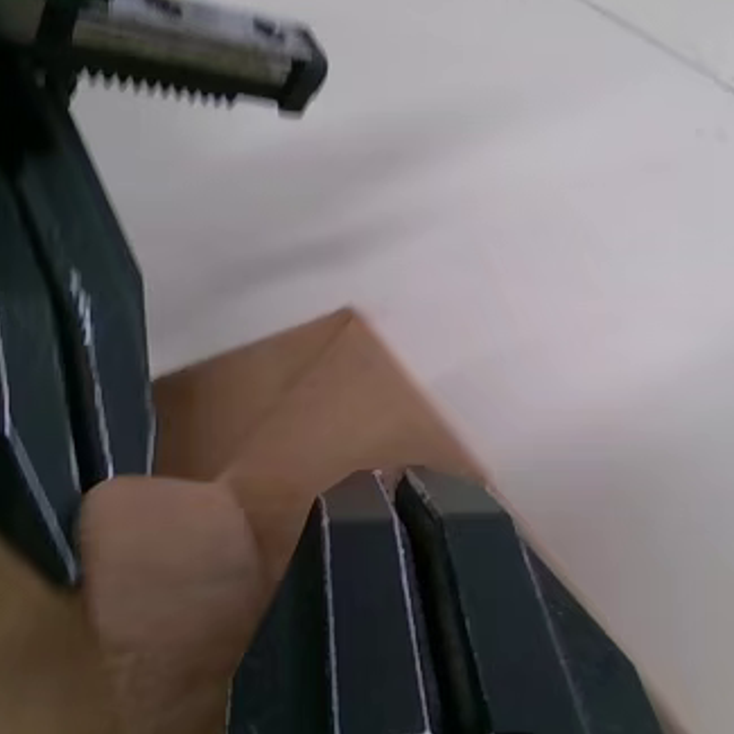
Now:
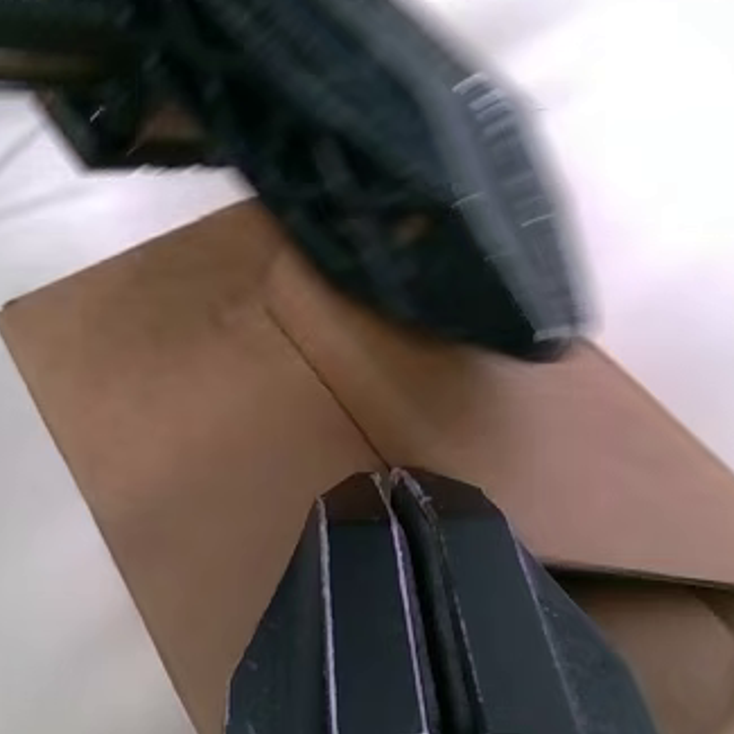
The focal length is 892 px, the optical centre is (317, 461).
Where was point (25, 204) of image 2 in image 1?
hidden
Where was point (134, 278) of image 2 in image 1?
hidden
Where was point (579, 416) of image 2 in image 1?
hidden
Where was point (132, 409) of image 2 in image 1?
hidden
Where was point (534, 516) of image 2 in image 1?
out of view
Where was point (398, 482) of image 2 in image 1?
on the gripper
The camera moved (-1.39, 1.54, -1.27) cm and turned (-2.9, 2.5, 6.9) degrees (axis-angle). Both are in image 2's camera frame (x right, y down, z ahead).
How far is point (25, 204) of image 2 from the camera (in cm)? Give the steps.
In image 1: hidden, so can't triangulate
Depth ≈ 23.0 cm
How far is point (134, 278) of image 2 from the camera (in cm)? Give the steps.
In image 1: hidden, so can't triangulate
Depth ≈ 13.1 cm
